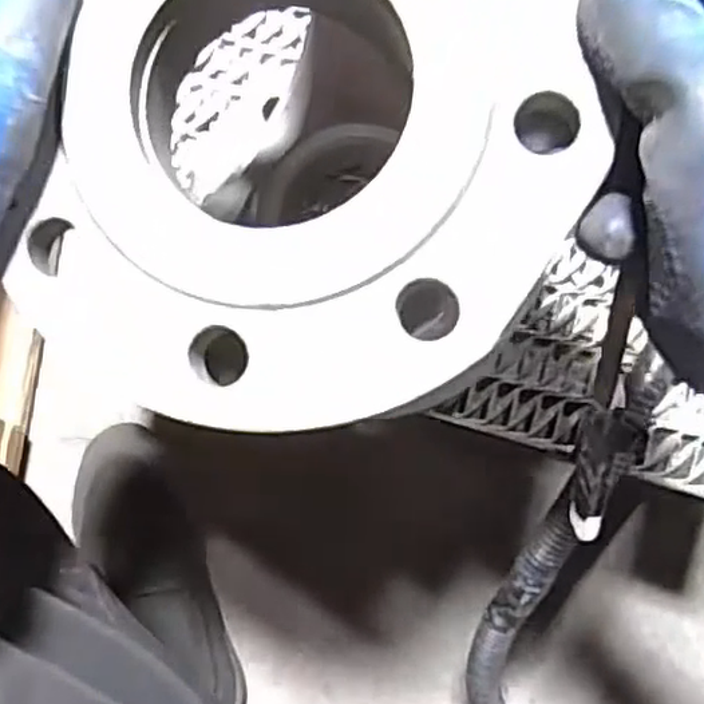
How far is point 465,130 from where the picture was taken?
23.6cm

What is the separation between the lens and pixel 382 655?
0.672m

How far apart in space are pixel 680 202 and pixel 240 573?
1.781ft

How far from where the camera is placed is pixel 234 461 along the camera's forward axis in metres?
0.669

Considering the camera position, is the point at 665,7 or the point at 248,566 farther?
the point at 248,566

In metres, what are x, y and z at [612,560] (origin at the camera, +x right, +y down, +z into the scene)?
(0.197, 0.157, 0.658)

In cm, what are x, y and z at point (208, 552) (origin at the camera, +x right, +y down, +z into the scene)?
(-11.2, 15.4, 66.4)

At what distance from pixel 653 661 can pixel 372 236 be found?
0.534 meters

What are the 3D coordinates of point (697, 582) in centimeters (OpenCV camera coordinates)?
(26.1, 17.4, 65.6)

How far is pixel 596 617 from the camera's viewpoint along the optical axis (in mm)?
660

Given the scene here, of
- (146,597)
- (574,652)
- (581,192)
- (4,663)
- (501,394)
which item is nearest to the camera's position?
(581,192)

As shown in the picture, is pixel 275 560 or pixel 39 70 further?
pixel 275 560

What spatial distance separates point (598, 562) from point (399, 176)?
1.647 feet

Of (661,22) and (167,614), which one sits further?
(167,614)

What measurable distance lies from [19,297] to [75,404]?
3.81 inches

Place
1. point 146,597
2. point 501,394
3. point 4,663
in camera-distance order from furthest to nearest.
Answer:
point 146,597 → point 501,394 → point 4,663

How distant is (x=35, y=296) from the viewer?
660mm

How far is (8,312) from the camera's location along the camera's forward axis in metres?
0.653

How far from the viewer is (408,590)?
2.211 ft

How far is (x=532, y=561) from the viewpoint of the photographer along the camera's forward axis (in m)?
0.461

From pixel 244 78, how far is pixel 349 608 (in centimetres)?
40.9

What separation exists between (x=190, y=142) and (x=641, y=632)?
483 millimetres

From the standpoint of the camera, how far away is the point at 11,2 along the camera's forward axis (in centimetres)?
23.1
